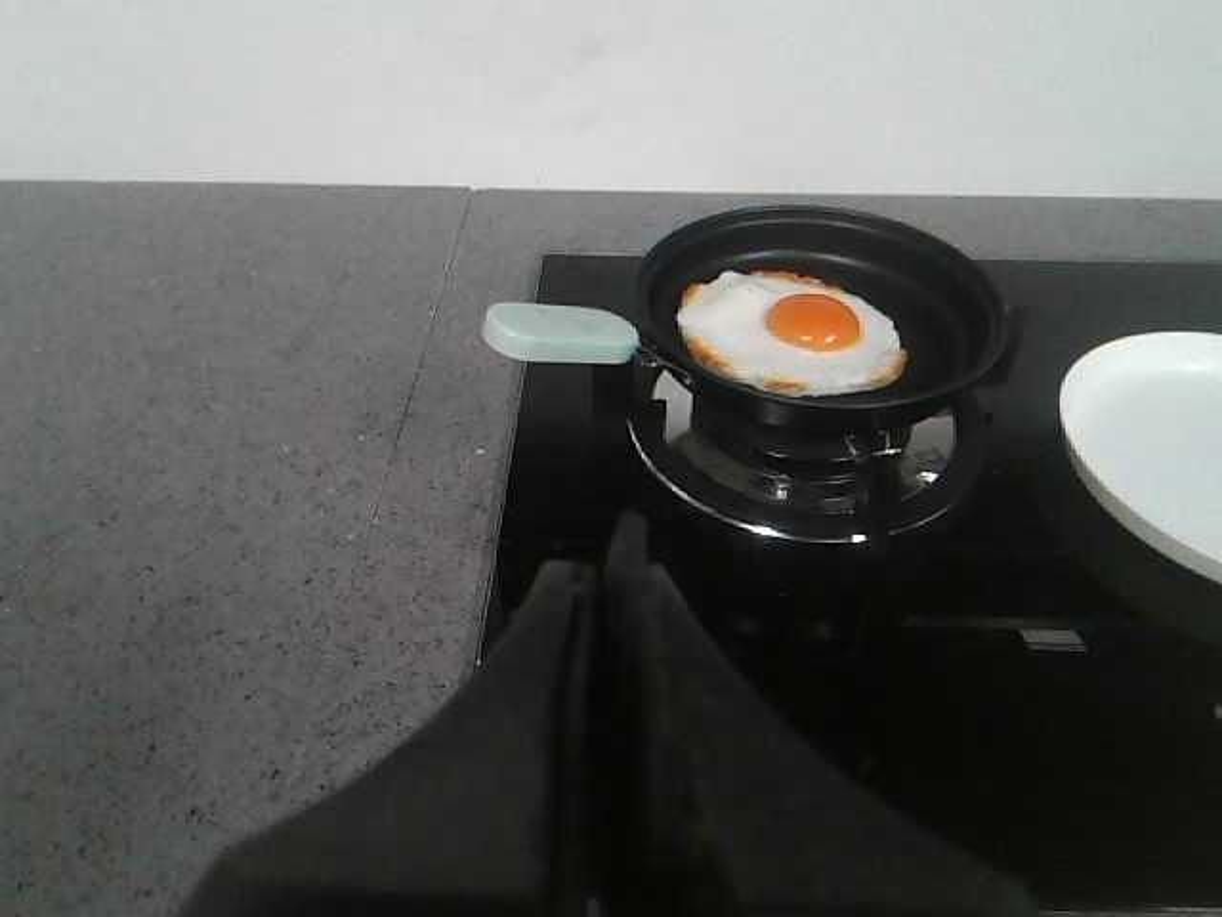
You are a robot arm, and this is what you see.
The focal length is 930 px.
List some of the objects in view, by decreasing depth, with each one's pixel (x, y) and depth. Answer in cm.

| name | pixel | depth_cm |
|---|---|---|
| white plate | [1142, 415] | 48.5 |
| black frying pan | [953, 323] | 43.7 |
| fried egg | [787, 333] | 42.2 |
| black gas stove | [997, 660] | 37.5 |

